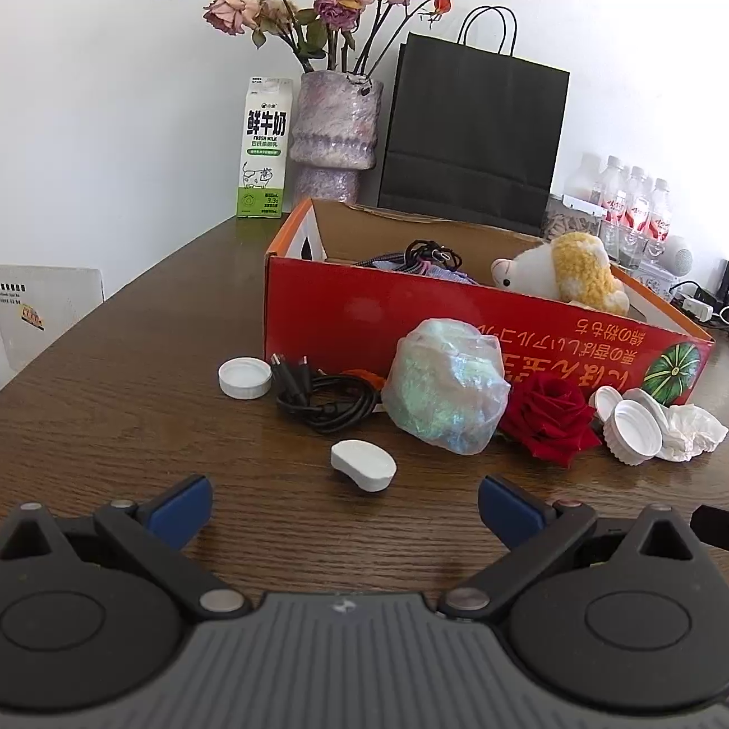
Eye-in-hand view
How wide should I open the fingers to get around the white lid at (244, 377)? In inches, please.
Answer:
~1.2in
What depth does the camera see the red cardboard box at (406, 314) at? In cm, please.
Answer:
~22.1cm
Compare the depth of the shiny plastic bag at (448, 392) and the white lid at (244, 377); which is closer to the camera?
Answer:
the shiny plastic bag
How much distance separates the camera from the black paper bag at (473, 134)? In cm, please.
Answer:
~52.1cm
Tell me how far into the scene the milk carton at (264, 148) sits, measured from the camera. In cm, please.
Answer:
~56.6cm
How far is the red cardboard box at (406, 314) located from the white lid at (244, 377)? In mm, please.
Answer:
~94mm
